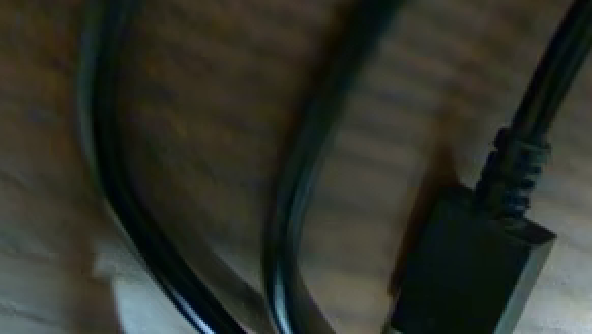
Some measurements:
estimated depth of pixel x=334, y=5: 0.073 metres
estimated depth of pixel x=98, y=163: 0.073 metres
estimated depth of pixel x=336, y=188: 0.084 metres
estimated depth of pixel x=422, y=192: 0.087 metres
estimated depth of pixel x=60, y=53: 0.068 metres
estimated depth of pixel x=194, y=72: 0.072 metres
